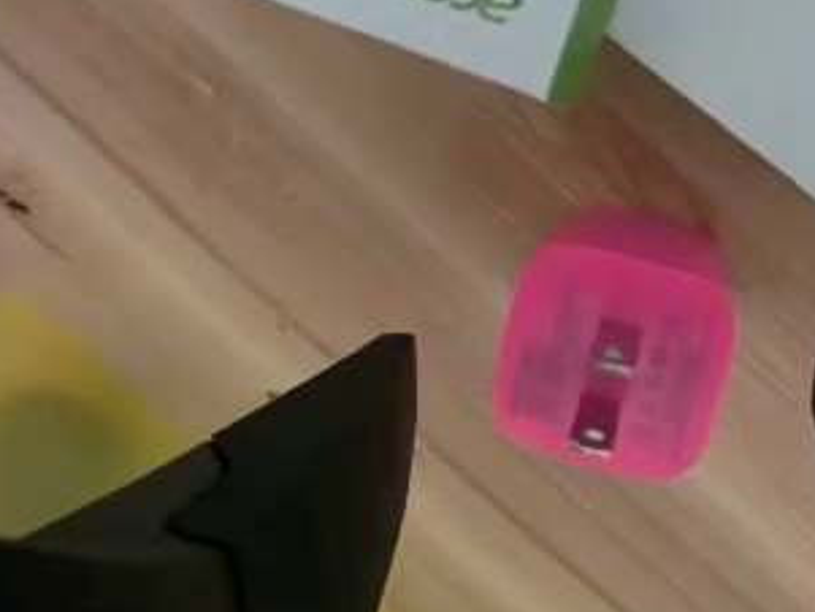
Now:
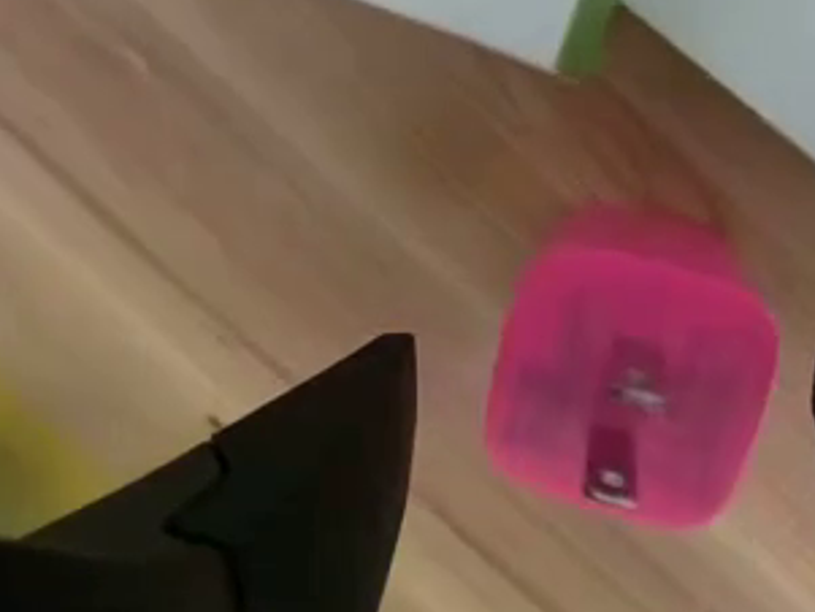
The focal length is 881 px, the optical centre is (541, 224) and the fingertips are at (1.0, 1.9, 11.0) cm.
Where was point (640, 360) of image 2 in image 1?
[621, 338]
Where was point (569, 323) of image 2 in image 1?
[563, 308]
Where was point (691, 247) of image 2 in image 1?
[668, 246]
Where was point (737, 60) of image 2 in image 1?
[710, 87]
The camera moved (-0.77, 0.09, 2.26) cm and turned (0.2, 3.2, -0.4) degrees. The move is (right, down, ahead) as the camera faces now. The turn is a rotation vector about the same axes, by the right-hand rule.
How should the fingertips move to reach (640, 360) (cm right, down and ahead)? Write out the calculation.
Match in image 1: (621, 338)
Lens distortion: small
With the camera's turn undone = (621, 338) rotated by (-0.2, -3.2, 0.4) degrees = (571, 341)
Disparity in x = 571 - 640 = -69 px
Pixels from centre = 571 - 541 = 30 px
Depth = (focal length * move right - pixels from centre * move ahead) / disparity = (881 * (-0.77) - 30 * 2.26) / (-69) = (-678.37 - 67.8) / (-69) = -746.17 / (-69) = 10.8 cm
Right of the camera = (x - centre x) * depth / focal length = (640 - 541) * 10.8 / 881 = 1.2 cm
Down from the camera = (y - centre y) * depth / focal length = (360 - 224) * 10.8 / 881 = 1.7 cm
From the fingertips = (right, down, depth) - fingertips = (1.2, 1.7, 10.8) - (1.0, 1.9, 11.0) = (0.2, -0.2, -0.2) cm
Between the fingers? yes
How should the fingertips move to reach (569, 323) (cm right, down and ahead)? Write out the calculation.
Match in image 1: (563, 308)
Lens distortion: small
With the camera's turn undone = (563, 308) rotated by (-0.2, -3.2, 0.4) degrees = (513, 311)
Disparity in x = 513 - 569 = -56 px
Pixels from centre = 513 - 541 = -28 px
Depth = (focal length * move right - pixels from centre * move ahead) / disparity = (881 * (-0.77) - (-28) * 2.26) / (-56) = (-678.37 - (-63.28)) / (-56) = -615.09 / (-56) = 11.0 cm
Right of the camera = (x - centre x) * depth / focal length = (569 - 541) * 11.0 / 881 = 0.3 cm
Down from the camera = (y - centre y) * depth / focal length = (323 - 224) * 11.0 / 881 = 1.2 cm
From the fingertips = (right, down, depth) - fingertips = (0.3, 1.2, 11.0) - (1.0, 1.9, 11.0) = (-0.7, -0.7, 0.0) cm
Between the fingers? yes
